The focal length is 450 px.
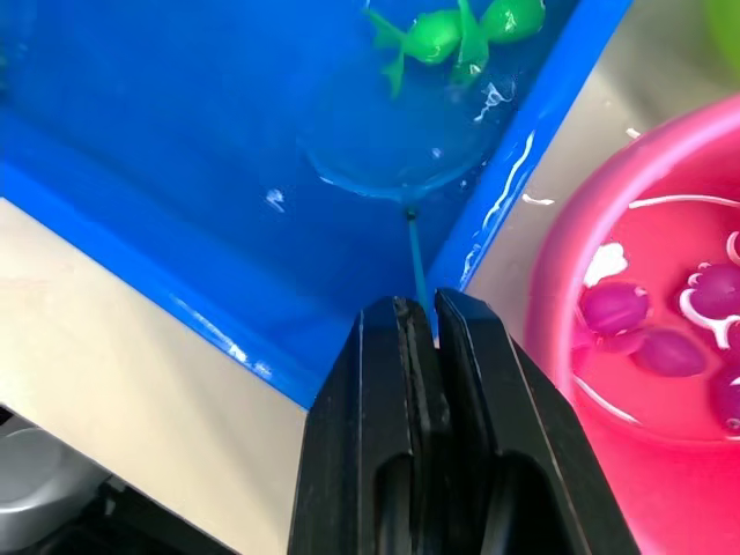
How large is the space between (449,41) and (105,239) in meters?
0.126

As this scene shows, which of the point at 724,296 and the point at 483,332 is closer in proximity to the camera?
the point at 483,332

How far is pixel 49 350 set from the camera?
0.720 ft

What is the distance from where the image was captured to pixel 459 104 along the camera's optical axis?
0.515ft

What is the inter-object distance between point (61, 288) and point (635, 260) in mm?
247

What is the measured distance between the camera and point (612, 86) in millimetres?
163

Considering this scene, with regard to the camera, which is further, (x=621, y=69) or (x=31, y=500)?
(x=31, y=500)

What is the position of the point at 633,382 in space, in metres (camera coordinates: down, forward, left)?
(0.039, 0.160, -0.093)

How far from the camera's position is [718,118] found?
3.89 inches

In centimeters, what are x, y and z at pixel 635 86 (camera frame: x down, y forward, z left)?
(-6.8, 16.2, -9.6)

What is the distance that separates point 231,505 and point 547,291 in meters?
0.177

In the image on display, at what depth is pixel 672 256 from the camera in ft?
0.514

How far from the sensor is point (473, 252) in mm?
111

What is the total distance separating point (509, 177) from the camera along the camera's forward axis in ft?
0.371

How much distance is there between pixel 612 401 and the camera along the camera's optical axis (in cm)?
16.1

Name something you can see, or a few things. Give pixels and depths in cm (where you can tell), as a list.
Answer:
- glossy pink bucket (660,221): 15.7 cm
- net (382,162)
- green fish (445,32): 15.2 cm

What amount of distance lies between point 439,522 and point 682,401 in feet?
0.458

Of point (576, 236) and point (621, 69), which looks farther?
point (621, 69)
